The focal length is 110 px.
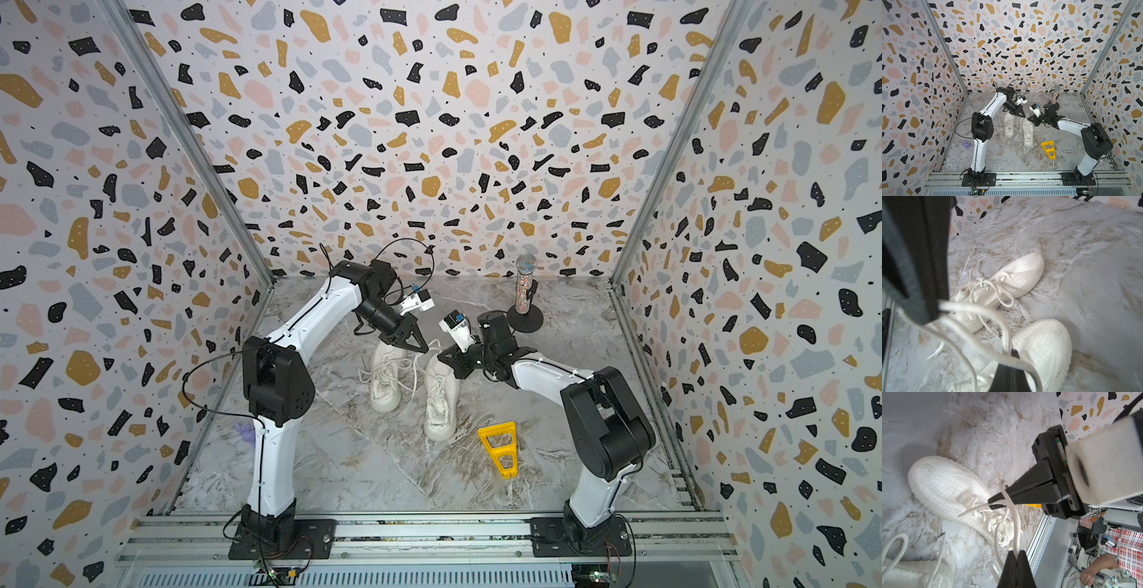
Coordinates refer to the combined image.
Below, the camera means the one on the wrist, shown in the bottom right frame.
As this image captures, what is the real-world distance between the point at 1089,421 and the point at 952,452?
0.615m

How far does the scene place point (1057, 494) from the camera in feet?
0.366

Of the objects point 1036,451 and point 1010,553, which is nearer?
point 1010,553

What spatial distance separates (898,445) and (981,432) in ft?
0.441

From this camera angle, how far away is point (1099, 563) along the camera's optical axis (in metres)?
0.748

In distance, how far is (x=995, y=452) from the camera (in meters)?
0.271

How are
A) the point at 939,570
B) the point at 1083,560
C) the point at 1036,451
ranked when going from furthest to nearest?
1. the point at 1083,560
2. the point at 939,570
3. the point at 1036,451

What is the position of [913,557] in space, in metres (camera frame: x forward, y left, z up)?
(0.176, 0.157, -0.100)

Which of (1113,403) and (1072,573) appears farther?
(1072,573)

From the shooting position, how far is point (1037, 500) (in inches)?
4.85

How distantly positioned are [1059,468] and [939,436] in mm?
198

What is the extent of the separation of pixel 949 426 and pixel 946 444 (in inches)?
1.22

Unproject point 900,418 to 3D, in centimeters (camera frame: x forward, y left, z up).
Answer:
(16.0, 15.3, 9.2)

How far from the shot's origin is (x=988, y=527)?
21.4cm

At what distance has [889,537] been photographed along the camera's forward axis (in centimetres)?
15.7

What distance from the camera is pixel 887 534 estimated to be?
0.513 feet

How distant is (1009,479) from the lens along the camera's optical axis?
309 millimetres
